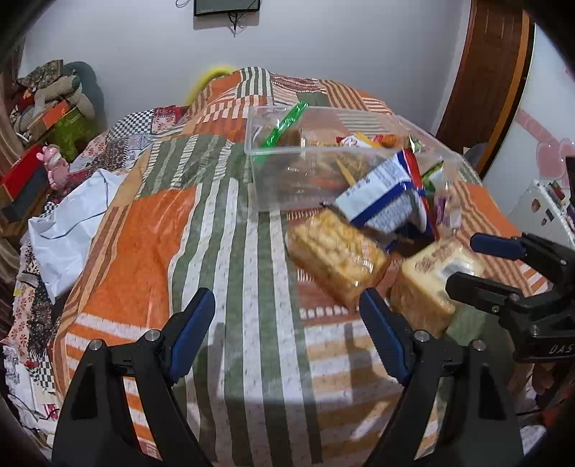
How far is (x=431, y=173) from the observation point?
0.638 feet

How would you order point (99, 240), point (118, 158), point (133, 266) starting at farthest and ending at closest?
point (118, 158) → point (99, 240) → point (133, 266)

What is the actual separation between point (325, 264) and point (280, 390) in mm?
93

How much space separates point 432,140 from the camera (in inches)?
9.65

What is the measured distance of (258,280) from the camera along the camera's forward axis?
0.17 m

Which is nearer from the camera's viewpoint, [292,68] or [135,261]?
[135,261]

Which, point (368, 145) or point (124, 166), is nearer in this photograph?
point (368, 145)

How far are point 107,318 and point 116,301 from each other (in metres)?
0.02

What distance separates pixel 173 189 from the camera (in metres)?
0.25

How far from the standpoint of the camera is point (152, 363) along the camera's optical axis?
53mm

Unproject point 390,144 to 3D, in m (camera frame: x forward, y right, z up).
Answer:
(0.256, 0.136, 0.116)

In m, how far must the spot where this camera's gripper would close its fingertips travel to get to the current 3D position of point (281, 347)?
0.04

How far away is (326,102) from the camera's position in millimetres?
601

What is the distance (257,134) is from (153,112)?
864 millimetres

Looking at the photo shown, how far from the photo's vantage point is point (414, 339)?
0.222ft

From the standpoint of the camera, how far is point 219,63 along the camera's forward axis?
1.09 meters

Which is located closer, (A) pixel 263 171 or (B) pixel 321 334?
(B) pixel 321 334

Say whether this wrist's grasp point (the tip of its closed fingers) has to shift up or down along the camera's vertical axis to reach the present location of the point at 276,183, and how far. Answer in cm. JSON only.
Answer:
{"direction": "up", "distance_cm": 8.1}

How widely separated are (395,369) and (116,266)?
26.7cm

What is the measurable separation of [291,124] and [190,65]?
144.4 centimetres

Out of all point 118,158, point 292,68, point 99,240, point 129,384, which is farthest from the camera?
point 292,68

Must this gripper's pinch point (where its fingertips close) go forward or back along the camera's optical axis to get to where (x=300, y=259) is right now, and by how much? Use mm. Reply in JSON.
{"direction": "forward", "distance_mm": 49}

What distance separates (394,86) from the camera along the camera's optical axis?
4.795 feet

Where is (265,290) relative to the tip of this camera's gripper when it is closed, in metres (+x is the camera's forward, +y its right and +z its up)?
(0.034, -0.017, -0.009)

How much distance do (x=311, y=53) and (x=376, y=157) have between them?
1.53 m

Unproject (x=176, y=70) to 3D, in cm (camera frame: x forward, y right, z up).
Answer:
(102.3, -73.4, 106.3)

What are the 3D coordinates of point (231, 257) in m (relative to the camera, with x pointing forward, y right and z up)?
(0.187, -0.049, -0.022)
